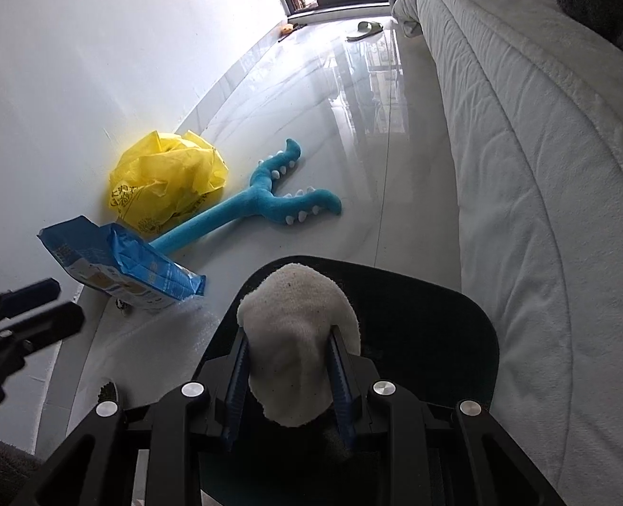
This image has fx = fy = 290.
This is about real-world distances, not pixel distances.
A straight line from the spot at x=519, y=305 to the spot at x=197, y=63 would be 124.8 cm long.
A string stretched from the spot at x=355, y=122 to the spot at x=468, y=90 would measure 58.1 cm.
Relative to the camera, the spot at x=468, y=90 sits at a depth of 24.2 cm.
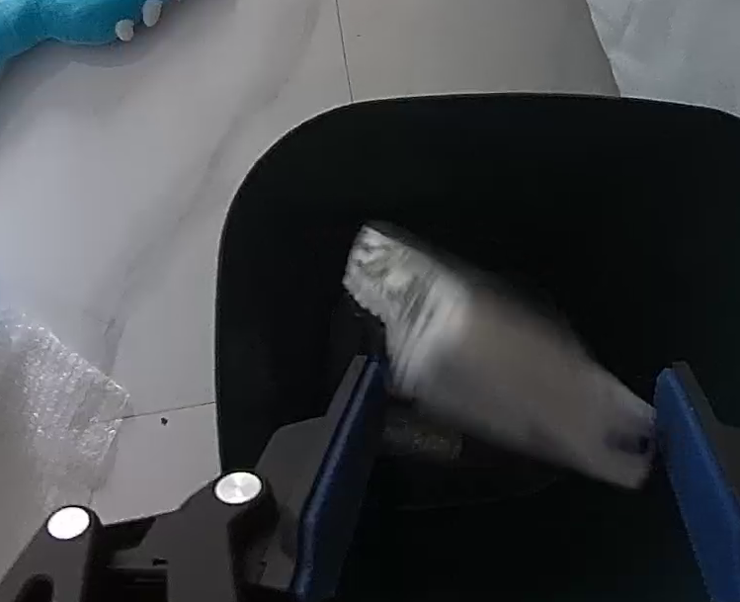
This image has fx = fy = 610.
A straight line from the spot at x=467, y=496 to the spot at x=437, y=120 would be 31.6 cm long.
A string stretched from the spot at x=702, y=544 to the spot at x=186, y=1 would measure 55.2 cm.
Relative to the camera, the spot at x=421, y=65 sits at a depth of 48.2 cm.
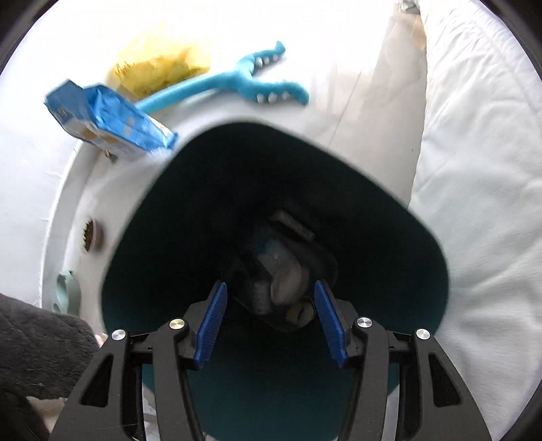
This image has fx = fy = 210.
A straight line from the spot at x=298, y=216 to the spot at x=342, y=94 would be 37.1 cm long.
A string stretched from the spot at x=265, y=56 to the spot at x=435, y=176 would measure 56.1 cm.
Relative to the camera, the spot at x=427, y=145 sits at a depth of 18.3 cm.
